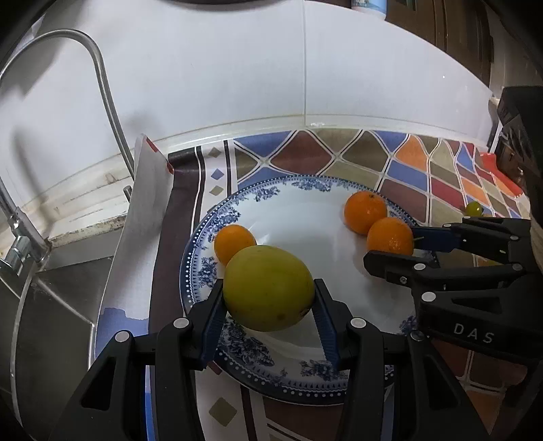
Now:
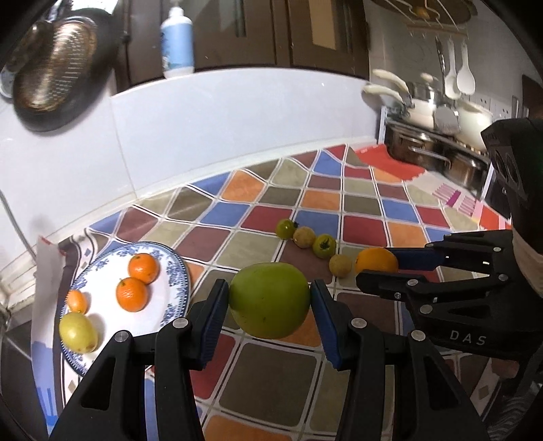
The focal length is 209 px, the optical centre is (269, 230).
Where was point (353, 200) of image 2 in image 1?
[493, 200]
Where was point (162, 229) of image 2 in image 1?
[343, 170]
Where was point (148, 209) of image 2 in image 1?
[322, 141]
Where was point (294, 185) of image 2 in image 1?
[448, 168]
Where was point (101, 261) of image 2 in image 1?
[264, 189]
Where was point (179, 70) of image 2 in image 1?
[374, 12]
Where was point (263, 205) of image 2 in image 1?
[437, 178]
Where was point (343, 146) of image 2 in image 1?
[473, 145]
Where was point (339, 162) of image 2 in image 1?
[471, 159]
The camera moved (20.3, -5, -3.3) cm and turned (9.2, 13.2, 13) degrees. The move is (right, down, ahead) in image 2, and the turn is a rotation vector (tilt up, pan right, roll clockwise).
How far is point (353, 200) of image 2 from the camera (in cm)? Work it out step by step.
Match in image 1: (493, 200)
Lens distortion: too large to triangulate
Depth by eye ≈ 35.8 cm
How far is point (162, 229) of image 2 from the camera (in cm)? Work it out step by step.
Match in image 1: (343, 170)
Lens distortion: too large to triangulate
Depth by eye ≈ 32.2 cm
